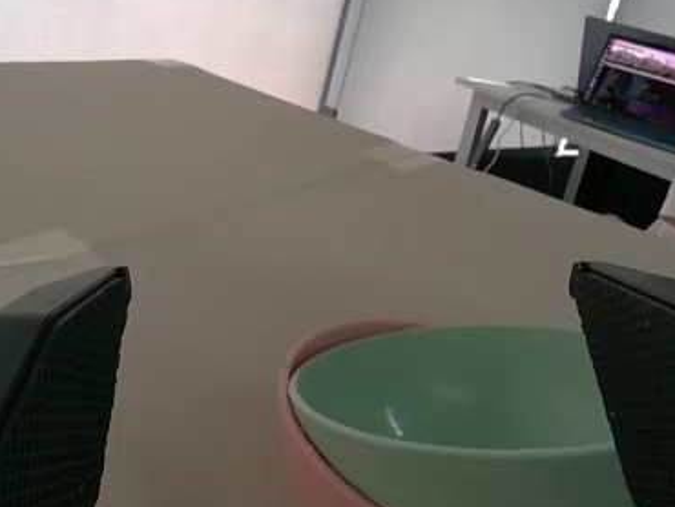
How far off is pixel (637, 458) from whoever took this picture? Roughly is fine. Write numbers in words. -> nine centimetres
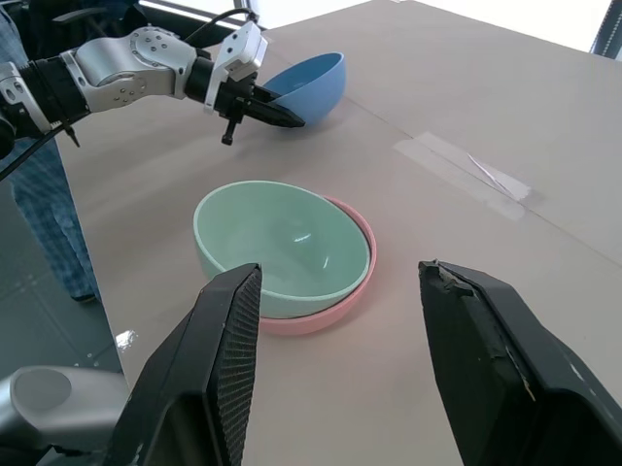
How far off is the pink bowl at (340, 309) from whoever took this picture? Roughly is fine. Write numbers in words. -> twenty-six centimetres
